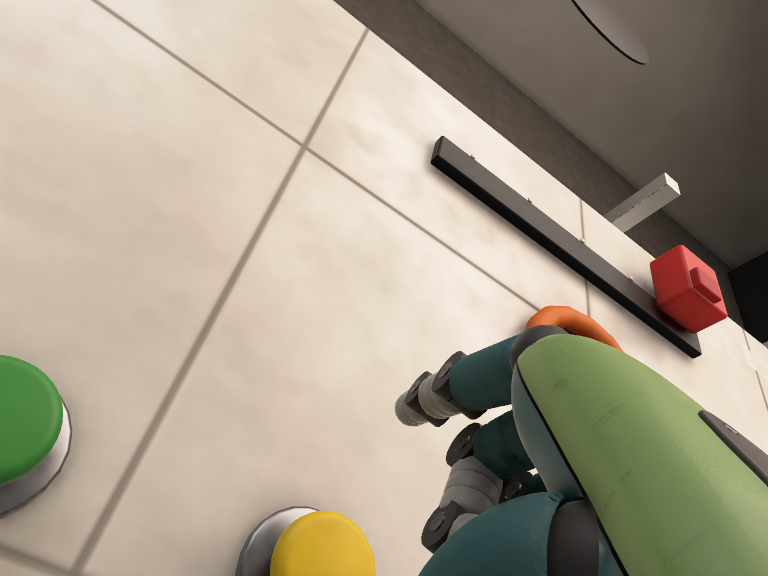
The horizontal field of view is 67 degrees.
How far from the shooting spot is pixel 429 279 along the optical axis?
35.8 centimetres

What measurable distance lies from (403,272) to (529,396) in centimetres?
23.1

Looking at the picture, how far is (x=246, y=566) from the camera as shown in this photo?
0.207 metres

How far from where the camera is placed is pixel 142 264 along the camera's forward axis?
0.816 feet

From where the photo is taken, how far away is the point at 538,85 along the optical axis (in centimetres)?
302.9

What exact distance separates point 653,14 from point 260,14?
2.862 m

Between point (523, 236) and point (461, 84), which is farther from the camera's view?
point (461, 84)

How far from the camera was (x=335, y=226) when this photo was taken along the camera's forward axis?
33.2cm

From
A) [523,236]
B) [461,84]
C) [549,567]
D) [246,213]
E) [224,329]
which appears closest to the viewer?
[549,567]

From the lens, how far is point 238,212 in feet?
0.969

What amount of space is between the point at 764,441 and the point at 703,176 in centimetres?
313.4

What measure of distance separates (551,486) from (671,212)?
12.207 ft

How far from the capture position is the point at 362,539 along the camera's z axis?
216 mm

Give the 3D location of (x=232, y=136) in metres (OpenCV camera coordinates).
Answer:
(-0.083, -0.083, 0.321)

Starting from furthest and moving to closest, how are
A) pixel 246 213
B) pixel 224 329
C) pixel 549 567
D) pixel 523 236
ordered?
pixel 523 236 > pixel 246 213 > pixel 224 329 > pixel 549 567

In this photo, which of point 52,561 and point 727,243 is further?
point 727,243

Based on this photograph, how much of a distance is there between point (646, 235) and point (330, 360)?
122.98 inches

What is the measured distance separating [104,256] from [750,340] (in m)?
0.641

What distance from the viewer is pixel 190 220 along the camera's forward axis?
0.903 ft

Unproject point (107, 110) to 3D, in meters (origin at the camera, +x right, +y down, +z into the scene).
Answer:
(-0.133, -0.085, 0.280)

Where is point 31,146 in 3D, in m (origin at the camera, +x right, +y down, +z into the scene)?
(-0.149, -0.060, 0.247)

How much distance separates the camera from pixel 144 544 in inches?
7.70

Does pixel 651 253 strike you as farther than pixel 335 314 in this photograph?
Yes
